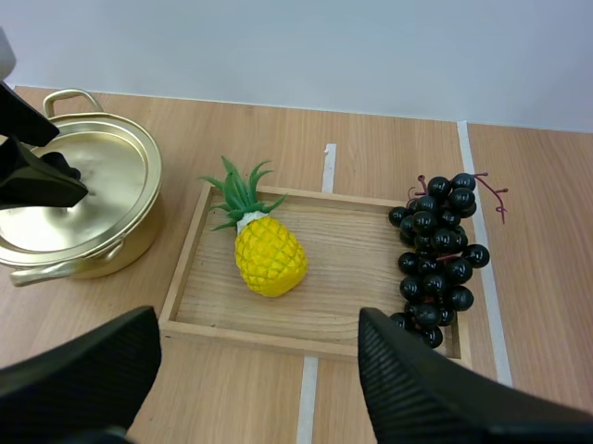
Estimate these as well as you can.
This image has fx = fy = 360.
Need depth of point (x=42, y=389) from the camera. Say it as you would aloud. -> Seven centimetres
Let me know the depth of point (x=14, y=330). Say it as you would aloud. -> Thirty-two centimetres
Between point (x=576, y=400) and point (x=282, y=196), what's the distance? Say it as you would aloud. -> Thirty-one centimetres
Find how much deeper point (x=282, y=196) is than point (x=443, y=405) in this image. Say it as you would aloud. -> Thirty-two centimetres
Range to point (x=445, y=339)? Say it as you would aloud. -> Thirty-one centimetres
